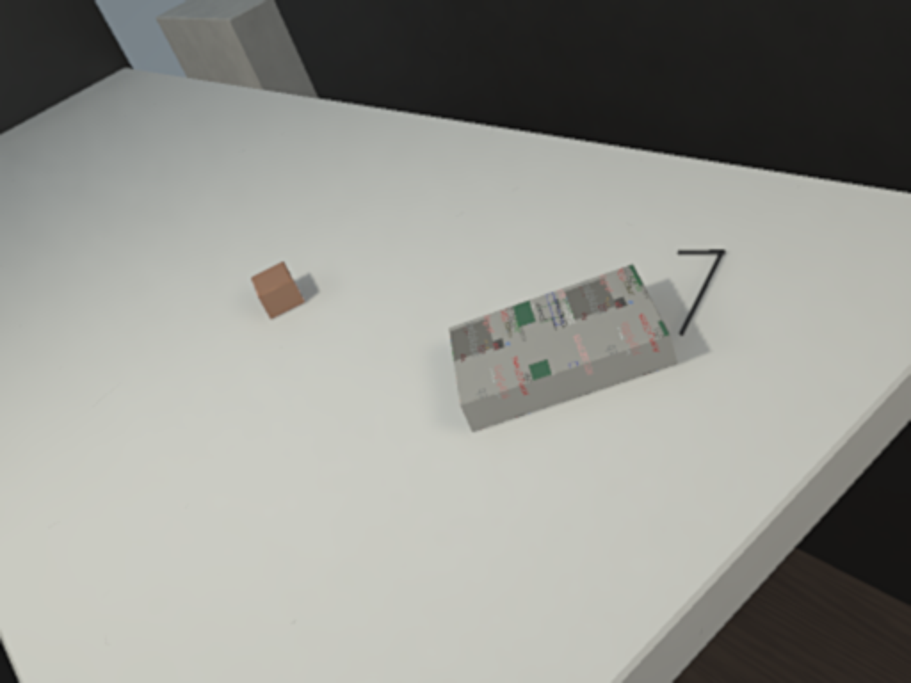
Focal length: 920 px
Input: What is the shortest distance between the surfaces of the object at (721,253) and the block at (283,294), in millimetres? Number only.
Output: 266
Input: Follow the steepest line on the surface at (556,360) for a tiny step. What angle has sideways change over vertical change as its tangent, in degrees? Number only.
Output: 89
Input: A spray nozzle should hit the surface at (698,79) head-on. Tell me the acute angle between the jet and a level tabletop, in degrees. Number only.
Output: 0
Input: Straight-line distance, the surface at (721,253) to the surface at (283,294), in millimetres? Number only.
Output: 301
